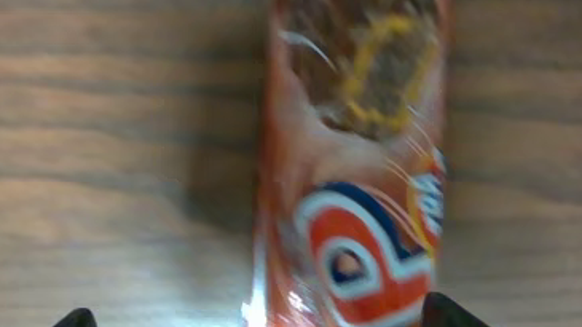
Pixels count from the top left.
The straight-line distance between the surface at (x=173, y=75) and the surface at (x=568, y=37) is 103 millimetres.
The surface at (x=412, y=268) is at a depth of 110 millimetres.
The distance between the lens and the surface at (x=211, y=11) is 140 millimetres.
The z-distance from the camera to the surface at (x=192, y=23) is 140 millimetres.
The distance separating the surface at (x=412, y=268) and the surface at (x=568, y=59) is roughly 71 millimetres.
From the camera's viewpoint, the farther of the surface at (x=173, y=75) and the surface at (x=278, y=319) is the surface at (x=173, y=75).
From the lens, the surface at (x=568, y=59) is about 137 millimetres away.
In camera coordinates, the surface at (x=568, y=37) has a depth of 137 millimetres.
